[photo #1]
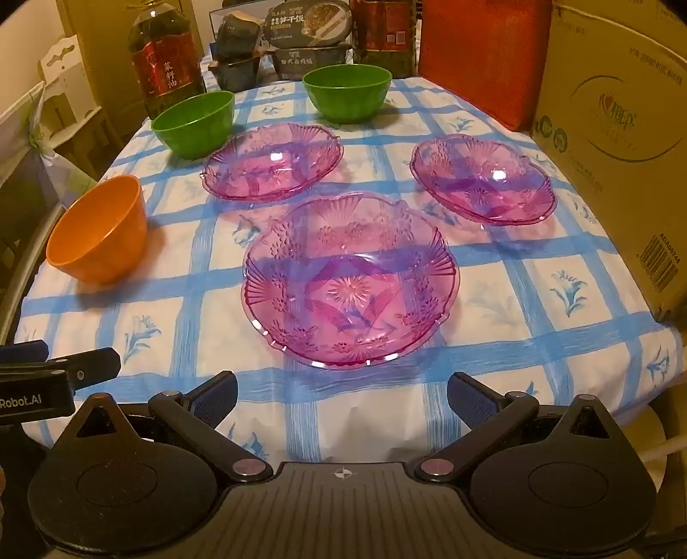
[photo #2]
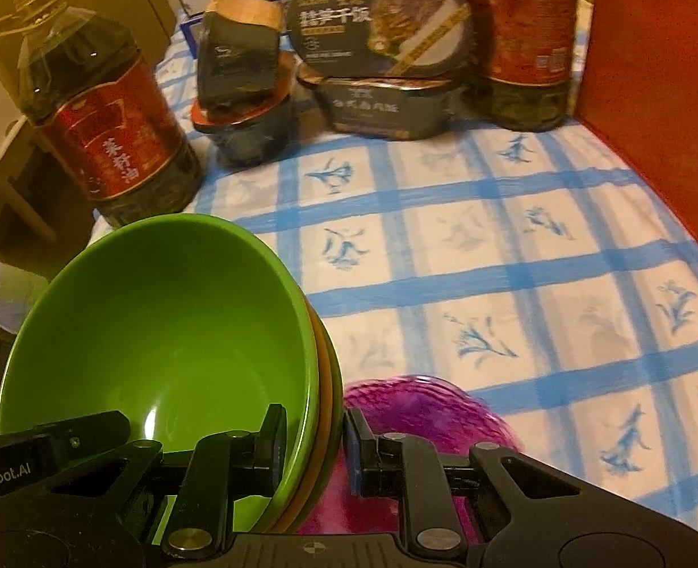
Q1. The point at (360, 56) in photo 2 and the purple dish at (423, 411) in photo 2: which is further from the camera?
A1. The point at (360, 56) in photo 2.

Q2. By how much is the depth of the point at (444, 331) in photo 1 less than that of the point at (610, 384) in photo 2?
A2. 4.9 centimetres.

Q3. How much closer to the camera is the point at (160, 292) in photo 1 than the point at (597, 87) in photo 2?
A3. 12.3 centimetres.

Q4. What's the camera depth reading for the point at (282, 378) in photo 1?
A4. 24.7 centimetres.

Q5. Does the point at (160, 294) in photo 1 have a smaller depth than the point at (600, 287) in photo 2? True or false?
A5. True.

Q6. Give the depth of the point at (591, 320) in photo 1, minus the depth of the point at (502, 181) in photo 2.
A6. -19.8 centimetres.

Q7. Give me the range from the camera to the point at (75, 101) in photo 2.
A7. 33.9 centimetres.

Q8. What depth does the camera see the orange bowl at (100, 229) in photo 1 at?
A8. 33.7 centimetres.

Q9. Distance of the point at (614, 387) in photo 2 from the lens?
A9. 30.7 centimetres.

